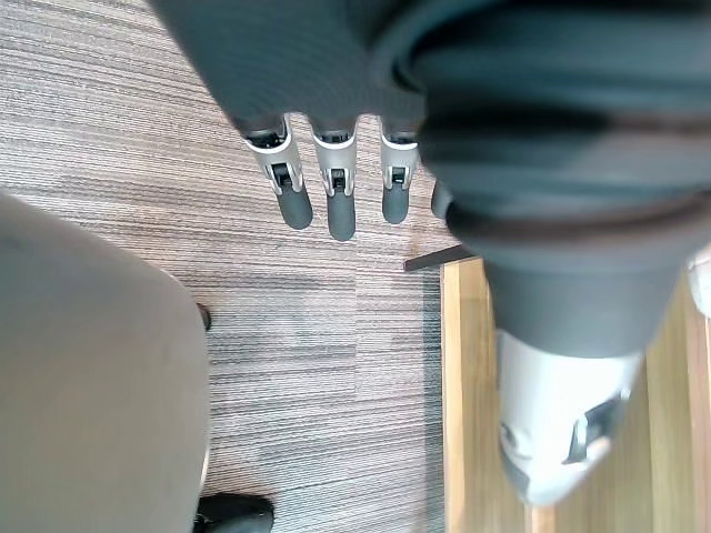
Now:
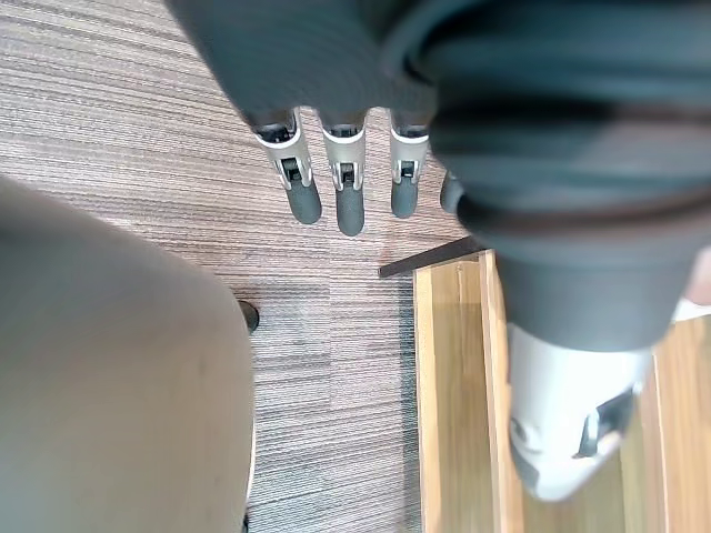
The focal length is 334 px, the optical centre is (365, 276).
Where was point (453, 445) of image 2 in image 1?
[478, 439]
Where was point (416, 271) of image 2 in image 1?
[443, 265]
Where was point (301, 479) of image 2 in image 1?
[326, 467]
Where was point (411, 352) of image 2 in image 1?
[436, 346]
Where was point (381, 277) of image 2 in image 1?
[407, 270]
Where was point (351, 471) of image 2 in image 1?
[374, 461]
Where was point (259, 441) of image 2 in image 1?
[285, 428]
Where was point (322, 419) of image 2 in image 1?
[347, 409]
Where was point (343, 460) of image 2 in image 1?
[367, 450]
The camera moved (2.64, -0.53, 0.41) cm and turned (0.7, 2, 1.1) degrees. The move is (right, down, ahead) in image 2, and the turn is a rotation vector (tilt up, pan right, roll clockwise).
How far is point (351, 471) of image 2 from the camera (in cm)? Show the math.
Same point in image 1: (374, 461)
Lens distortion: small
Corrected for the turn = (374, 461) rotated by (-0.7, -2, -1.1) degrees = (366, 466)
Parallax in x = 366 - 351 = 15 px
Pixels from centre = 366 - 365 = 1 px
Depth = (focal length * move right - pixels from centre * move ahead) / parallax = (334 * 2.64 - 1 * 0.41) / 15 = (881.76 - 0.41) / 15 = 881.35 / 15 = 58.8 cm
